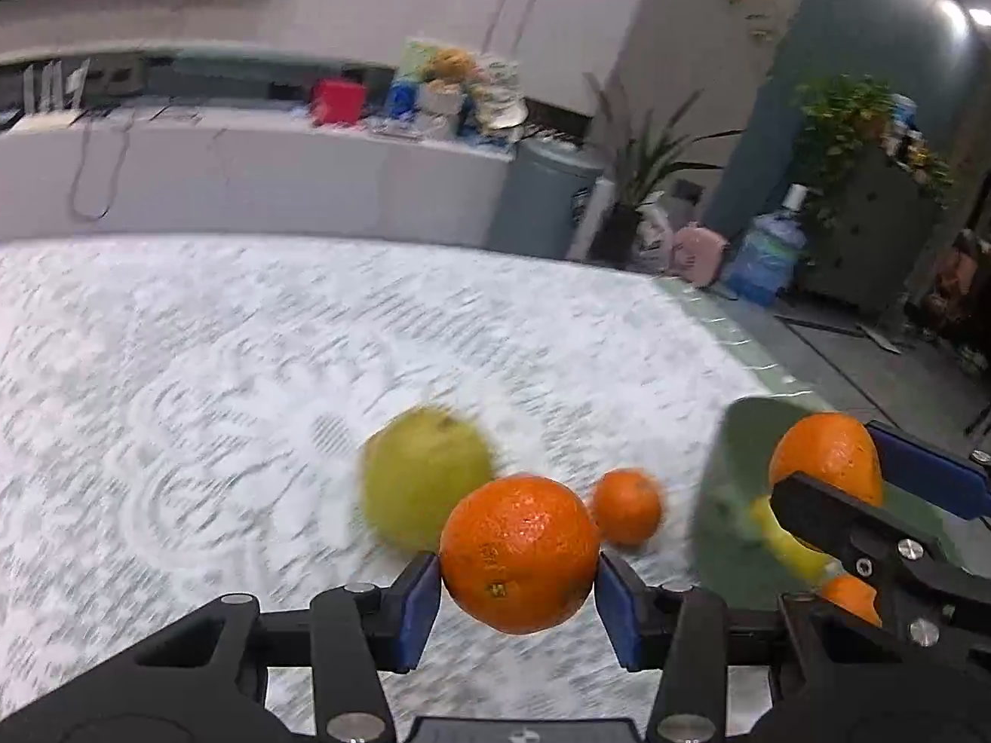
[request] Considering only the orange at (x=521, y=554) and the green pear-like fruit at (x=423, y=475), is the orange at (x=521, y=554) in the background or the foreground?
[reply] the foreground
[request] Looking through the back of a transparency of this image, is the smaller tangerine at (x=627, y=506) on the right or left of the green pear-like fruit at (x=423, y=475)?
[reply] left
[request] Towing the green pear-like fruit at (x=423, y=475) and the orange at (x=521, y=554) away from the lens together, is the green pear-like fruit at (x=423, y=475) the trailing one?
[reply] no
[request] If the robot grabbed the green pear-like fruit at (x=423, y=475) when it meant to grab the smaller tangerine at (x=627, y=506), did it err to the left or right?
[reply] left
